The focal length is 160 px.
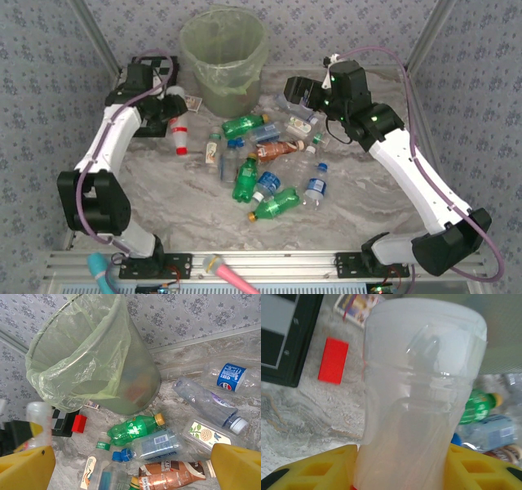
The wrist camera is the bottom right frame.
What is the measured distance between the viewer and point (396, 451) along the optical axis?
2.90 inches

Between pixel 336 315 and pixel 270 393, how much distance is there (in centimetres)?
14.8

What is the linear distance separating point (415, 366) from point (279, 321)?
0.632 feet

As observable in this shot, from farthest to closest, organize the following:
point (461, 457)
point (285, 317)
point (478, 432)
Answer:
point (478, 432) > point (285, 317) > point (461, 457)

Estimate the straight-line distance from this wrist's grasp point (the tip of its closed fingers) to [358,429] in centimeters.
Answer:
17.6

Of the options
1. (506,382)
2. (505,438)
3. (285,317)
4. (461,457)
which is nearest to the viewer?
(461,457)

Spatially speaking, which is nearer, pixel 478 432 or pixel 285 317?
pixel 285 317

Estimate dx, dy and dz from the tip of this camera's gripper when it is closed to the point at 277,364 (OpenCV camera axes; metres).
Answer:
(-0.135, -0.067, 0.089)

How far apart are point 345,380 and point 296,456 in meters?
0.128

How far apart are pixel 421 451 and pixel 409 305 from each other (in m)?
0.069

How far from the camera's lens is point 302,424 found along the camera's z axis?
8.99 inches

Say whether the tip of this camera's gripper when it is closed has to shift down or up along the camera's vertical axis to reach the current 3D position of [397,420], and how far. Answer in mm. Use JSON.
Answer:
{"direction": "up", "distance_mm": 22}

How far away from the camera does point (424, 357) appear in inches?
2.92

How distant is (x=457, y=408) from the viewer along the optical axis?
82 mm

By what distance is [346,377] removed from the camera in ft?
0.824

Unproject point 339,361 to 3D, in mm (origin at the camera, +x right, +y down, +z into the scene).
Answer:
(-74, -42, 218)

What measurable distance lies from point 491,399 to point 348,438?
0.276 metres

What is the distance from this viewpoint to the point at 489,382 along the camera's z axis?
36.7 centimetres

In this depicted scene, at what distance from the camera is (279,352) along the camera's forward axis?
0.602ft

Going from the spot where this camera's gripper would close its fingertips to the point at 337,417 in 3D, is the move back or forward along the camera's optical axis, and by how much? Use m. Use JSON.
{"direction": "forward", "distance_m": 0.153}

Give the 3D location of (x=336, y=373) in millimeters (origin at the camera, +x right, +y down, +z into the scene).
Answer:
(-77, -25, 217)

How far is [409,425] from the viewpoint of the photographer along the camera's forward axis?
0.075m

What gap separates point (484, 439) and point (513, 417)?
0.177m

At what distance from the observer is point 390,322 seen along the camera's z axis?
3.06 inches

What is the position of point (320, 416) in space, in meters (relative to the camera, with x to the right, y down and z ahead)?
(-0.109, 0.036, 0.237)

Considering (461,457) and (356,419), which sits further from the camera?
(356,419)

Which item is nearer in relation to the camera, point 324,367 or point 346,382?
point 324,367
